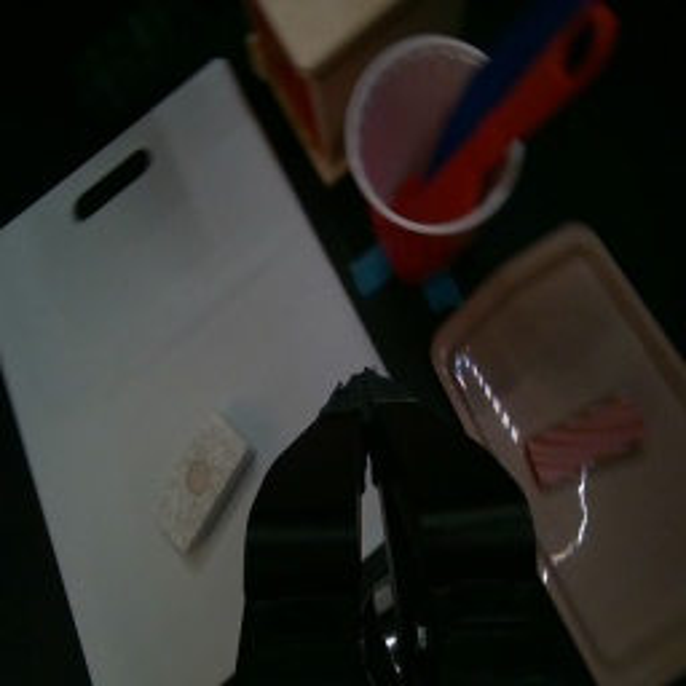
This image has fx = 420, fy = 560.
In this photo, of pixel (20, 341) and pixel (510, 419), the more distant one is pixel (20, 341).
